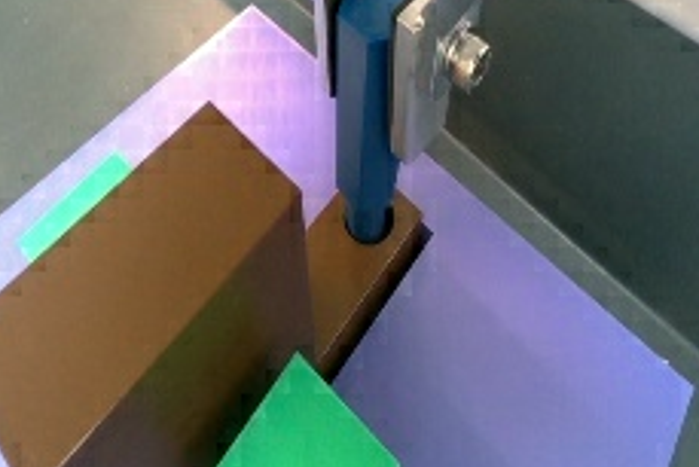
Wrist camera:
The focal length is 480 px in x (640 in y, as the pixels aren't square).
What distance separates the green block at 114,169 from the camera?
The green block at 114,169 appears at a camera distance of 13.0 cm.
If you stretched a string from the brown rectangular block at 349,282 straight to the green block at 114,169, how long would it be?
Straight-line distance, the brown rectangular block at 349,282 to the green block at 114,169: 8.0 cm.
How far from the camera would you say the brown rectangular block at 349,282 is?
Along the camera's viewing axis, the brown rectangular block at 349,282 is 16.9 cm out.
